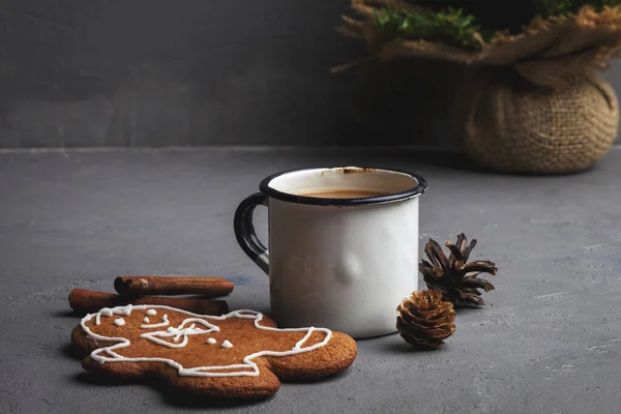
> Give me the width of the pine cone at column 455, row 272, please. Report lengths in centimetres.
Around 4.1 cm.
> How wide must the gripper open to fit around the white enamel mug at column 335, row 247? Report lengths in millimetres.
Around 80 mm.
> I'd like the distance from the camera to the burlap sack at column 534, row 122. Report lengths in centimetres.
Around 117.6 cm.
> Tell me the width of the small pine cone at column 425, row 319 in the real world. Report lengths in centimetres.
Around 2.9 cm.
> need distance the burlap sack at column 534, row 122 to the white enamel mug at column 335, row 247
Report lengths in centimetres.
Around 53.2 cm.
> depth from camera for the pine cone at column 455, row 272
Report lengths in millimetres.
Around 755 mm.
